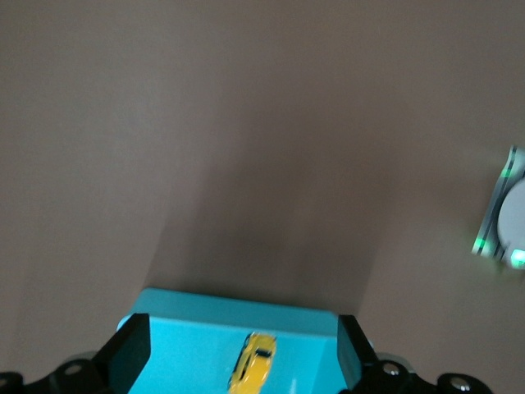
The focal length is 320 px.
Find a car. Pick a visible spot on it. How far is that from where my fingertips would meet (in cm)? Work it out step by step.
Where the fingertips would meet: at (245, 320), depth: about 16.4 cm
Car: at (253, 368), depth: about 45.3 cm
Ahead = object depth - fingertip depth = 45.3 - 16.4 = 28.9 cm
Right of the fingertips: about -0.7 cm
Down from the fingertips: about 17.8 cm
Distance = sqrt(ahead^2 + right^2 + down^2) = sqrt(28.9^2 + (-0.7)^2 + 17.8^2) = 33.9 cm
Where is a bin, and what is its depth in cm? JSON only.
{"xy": [197, 316], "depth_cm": 37.5}
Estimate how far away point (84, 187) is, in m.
0.404
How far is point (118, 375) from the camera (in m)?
0.118
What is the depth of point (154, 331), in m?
0.448
